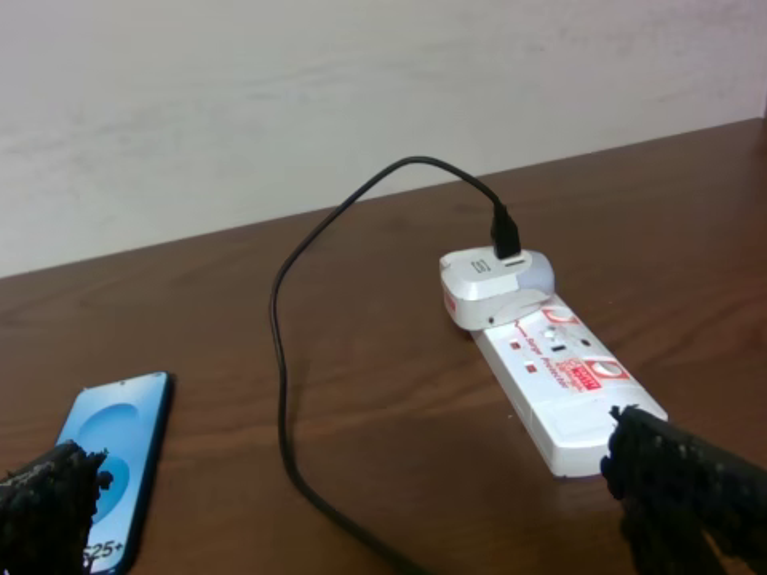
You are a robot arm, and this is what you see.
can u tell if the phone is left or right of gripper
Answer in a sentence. That's left.
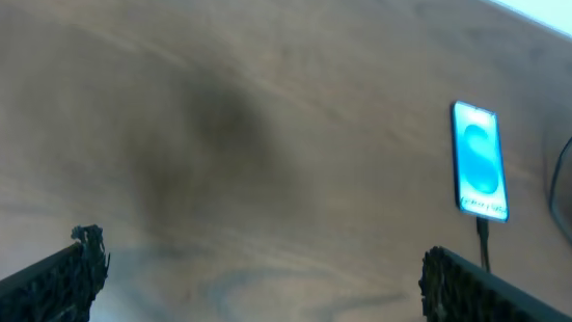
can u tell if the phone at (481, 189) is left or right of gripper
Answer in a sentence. That's right.
